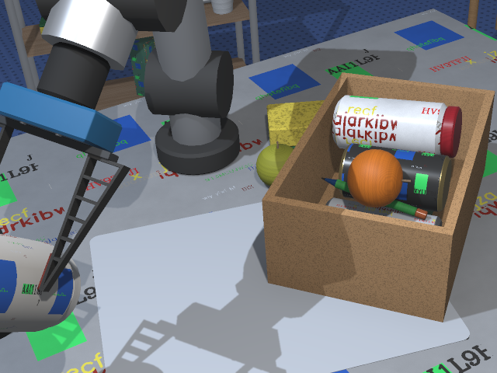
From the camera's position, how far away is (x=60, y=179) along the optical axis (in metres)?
1.095

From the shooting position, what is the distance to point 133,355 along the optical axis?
813 mm

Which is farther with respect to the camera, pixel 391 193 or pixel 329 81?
pixel 329 81

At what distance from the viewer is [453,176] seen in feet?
3.379

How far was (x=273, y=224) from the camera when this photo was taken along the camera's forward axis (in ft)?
2.736

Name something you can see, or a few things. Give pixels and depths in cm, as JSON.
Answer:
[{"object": "jar", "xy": [24, 284], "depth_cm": 58.0}]

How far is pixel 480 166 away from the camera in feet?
3.124

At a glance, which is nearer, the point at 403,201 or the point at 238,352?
the point at 238,352

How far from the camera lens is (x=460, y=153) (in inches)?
40.59

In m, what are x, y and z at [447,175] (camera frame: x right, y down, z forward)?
(0.229, -0.013, 0.887)

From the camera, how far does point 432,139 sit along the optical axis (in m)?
0.896

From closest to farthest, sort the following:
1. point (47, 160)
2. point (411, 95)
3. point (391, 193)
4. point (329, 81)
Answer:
1. point (391, 193)
2. point (411, 95)
3. point (47, 160)
4. point (329, 81)

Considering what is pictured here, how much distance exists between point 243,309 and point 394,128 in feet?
0.910

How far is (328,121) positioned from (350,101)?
0.161 feet

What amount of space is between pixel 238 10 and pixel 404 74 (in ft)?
2.966

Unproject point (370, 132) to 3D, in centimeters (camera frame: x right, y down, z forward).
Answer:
(14.6, -6.5, 92.4)

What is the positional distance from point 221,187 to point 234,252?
139mm

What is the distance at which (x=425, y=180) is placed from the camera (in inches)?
34.27
